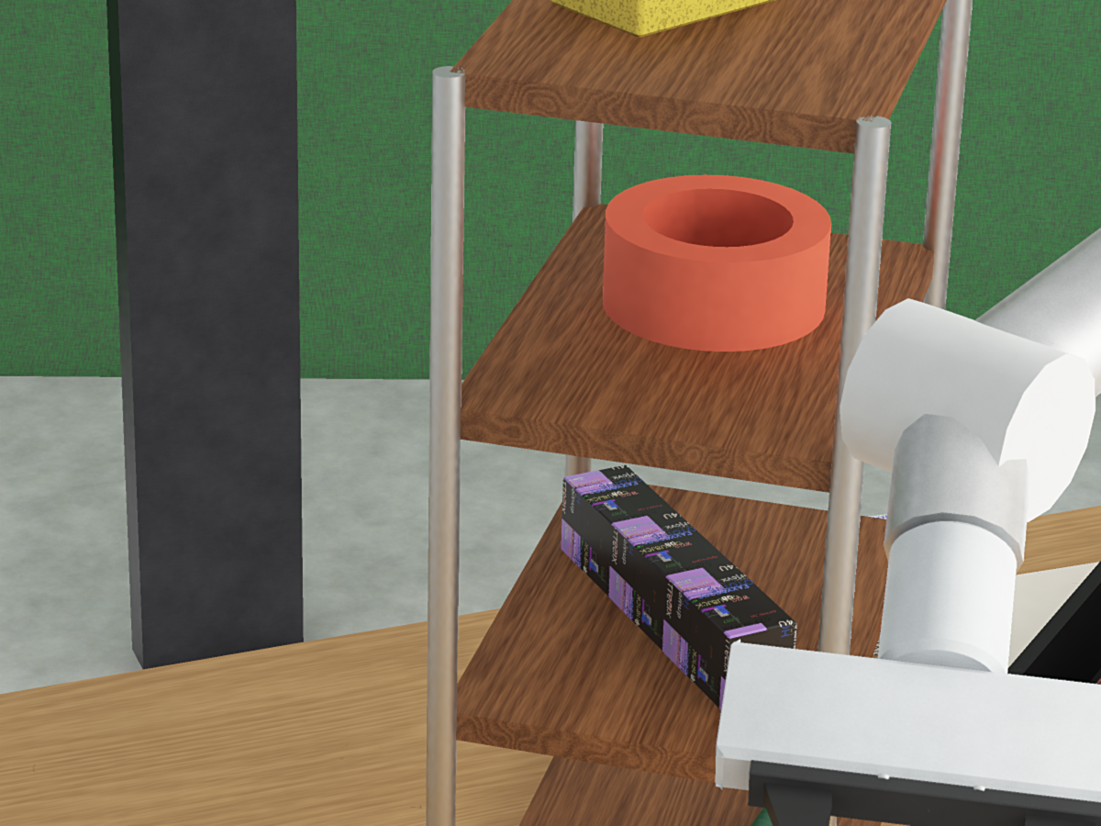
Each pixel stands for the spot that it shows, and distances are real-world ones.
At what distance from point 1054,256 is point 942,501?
320.6 cm

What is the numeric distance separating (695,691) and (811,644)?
0.261ft

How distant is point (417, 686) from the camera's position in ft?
6.31

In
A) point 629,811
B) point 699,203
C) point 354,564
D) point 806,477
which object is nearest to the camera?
point 806,477

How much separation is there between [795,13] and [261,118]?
1955mm

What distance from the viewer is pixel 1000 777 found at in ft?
3.63

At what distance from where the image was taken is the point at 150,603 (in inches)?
141.65

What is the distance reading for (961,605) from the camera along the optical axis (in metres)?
1.14

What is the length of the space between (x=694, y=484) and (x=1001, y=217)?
0.59 m

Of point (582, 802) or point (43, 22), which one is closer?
point (582, 802)

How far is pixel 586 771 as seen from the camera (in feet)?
5.95

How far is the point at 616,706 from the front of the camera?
5.113ft

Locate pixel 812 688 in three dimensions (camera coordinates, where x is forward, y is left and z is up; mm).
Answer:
(1130, -95, -100)

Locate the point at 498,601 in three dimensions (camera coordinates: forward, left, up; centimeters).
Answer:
(380.9, 6.3, -23.0)

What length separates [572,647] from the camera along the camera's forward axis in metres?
1.61

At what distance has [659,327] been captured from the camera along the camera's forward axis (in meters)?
1.54

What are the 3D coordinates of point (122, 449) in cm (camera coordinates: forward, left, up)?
(414.9, 57.0, -4.8)

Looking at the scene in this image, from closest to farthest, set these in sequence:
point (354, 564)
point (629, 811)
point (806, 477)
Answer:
point (806, 477) → point (629, 811) → point (354, 564)

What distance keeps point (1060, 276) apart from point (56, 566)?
276.8cm

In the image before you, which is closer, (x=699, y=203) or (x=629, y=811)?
(x=699, y=203)

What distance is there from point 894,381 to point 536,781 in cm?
68.1

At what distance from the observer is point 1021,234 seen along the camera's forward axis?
4.30 m
